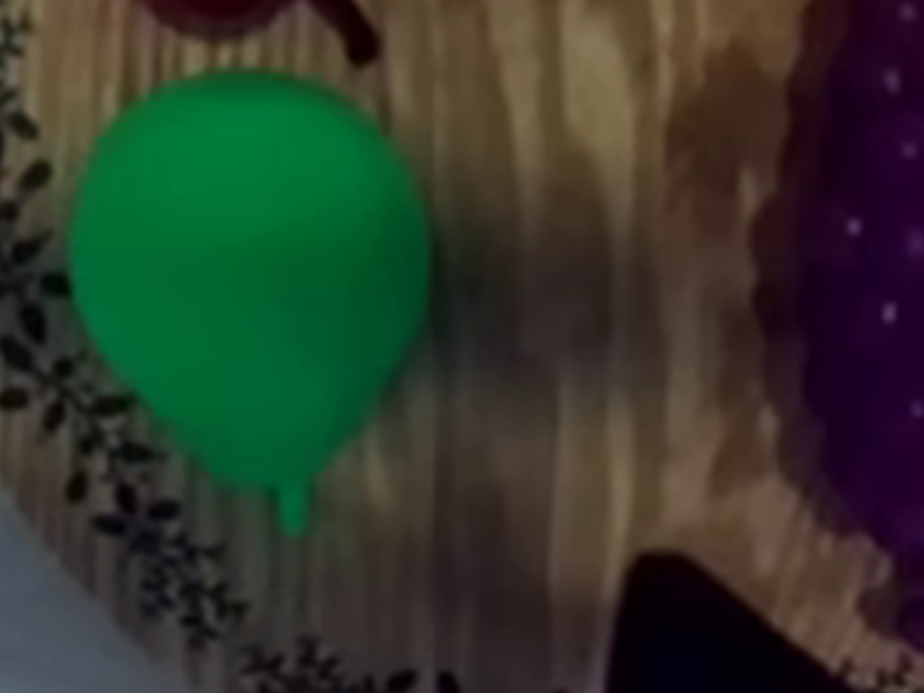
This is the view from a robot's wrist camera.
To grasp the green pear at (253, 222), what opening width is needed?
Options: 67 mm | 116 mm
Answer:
67 mm
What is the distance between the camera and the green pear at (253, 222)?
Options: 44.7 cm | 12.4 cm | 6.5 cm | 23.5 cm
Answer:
23.5 cm
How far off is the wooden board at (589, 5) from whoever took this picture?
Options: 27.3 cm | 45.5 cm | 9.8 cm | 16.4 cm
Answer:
27.3 cm
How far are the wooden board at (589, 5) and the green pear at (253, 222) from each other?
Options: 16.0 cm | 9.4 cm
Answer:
9.4 cm
